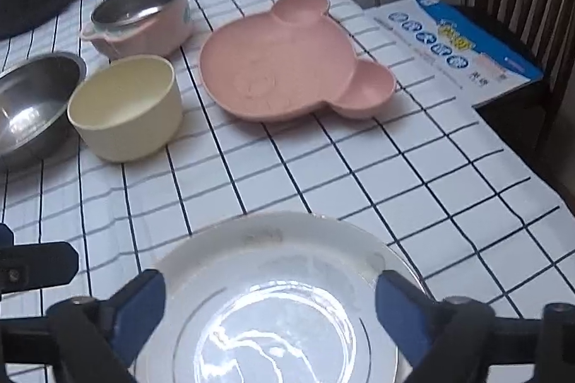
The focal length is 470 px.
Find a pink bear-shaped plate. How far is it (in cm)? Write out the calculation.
Location: (292, 68)
Edges: (199, 62), (358, 54)
Size in pixels = sqrt((358 - 199)^2 + (62 - 54)^2) = 159 px
Actual size: about 16.6 cm
Distance from the camera = focal length * actual size / size in pixels = 470 * 16.6 / 159 = 49.1 cm
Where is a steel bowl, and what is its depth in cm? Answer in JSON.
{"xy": [13, 111], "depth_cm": 51.8}
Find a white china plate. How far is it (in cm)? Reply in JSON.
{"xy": [276, 295], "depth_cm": 30.7}
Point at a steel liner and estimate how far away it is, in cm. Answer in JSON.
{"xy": [143, 19], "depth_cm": 48.8}
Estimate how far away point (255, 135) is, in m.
0.430
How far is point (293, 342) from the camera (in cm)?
28.5
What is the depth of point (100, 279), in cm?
34.7
